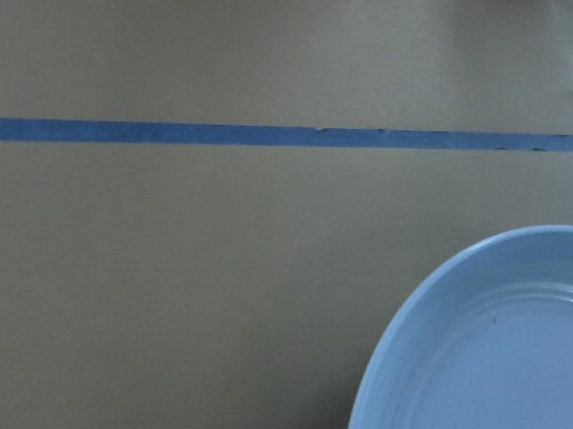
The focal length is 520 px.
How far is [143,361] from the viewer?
0.184m

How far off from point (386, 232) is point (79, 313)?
12.7 cm

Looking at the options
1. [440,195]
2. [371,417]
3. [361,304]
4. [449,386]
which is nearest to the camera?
[371,417]

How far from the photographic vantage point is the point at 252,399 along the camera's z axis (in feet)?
0.616

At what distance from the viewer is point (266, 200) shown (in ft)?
0.714

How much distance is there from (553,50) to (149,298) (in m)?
0.259

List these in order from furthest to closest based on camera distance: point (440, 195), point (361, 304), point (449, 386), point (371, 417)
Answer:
point (440, 195)
point (361, 304)
point (449, 386)
point (371, 417)

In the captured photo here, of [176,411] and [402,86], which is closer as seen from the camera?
[176,411]

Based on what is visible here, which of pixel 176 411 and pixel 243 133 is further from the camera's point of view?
pixel 243 133

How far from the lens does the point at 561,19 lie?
1.001 feet

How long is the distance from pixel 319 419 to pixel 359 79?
15.6 centimetres

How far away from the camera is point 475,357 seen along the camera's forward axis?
193 millimetres

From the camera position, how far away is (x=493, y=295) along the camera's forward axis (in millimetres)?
196

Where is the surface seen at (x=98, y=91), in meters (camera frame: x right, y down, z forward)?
(-0.077, -0.050, 0.217)

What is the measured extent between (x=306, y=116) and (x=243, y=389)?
4.79 inches

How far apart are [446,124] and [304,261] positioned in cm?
10.5

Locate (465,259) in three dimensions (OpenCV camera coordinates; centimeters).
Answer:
(6.4, 1.6, 18.2)

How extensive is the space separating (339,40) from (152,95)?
0.097m

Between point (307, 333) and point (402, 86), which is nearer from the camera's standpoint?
point (307, 333)

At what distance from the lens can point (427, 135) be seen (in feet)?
0.821

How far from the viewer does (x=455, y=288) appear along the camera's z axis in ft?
0.608

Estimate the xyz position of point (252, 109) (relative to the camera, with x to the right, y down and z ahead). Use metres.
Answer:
(-0.015, -0.046, 0.232)

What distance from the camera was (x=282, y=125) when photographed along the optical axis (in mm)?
232
